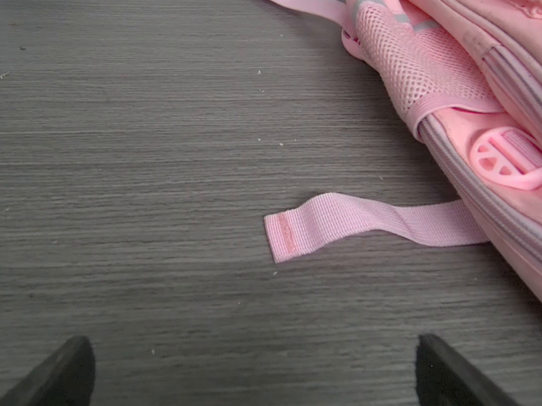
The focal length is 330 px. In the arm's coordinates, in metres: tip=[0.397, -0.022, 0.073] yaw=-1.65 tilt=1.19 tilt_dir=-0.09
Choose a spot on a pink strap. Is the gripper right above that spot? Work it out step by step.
Pink strap: pixel (333, 216)
Going straight down, the gripper lands at: (240, 400)
Error right in the image ~ 0.050 m
Error up in the image ~ 0.079 m
Image right, in the arm's axes = (cos(yaw), sin(yaw)) = (cos(-1.65), sin(-1.65)) = (-0.079, -0.997)
Image up, in the arm's axes = (-sin(yaw), cos(yaw)) = (0.997, -0.079)
Move = error right * image right + error up * image up = 0.050 * (-0.079, -0.997) + 0.079 * (0.997, -0.079) = (0.075, -0.056) m
Goal = tip + move = (0.397, -0.022) + (0.075, -0.056) = (0.472, -0.078) m
Distance to move = sqrt(0.075**2 + (-0.056)**2) = 0.094 m
Lined up (within 0.02 m)? 0.094 >= 0.02, so no
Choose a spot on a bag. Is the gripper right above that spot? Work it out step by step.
Bag: pixel (534, 38)
Going straight down, the gripper lands at: (240, 400)
Error right in the image ~ 0.153 m
Error up in the image ~ 0.141 m
Image right, in the arm's axes = (cos(yaw), sin(yaw)) = (cos(-1.65), sin(-1.65)) = (-0.079, -0.997)
Image up, in the arm's axes = (-sin(yaw), cos(yaw)) = (0.997, -0.079)
Move = error right * image right + error up * image up = 0.153 * (-0.079, -0.997) + 0.141 * (0.997, -0.079) = (0.128, -0.164) m
Goal = tip + move = (0.397, -0.022) + (0.128, -0.164) = (0.525, -0.186) m
Distance to move = sqrt(0.128**2 + (-0.164)**2) = 0.208 m
Lined up (within 0.02 m)? 0.208 >= 0.02, so no
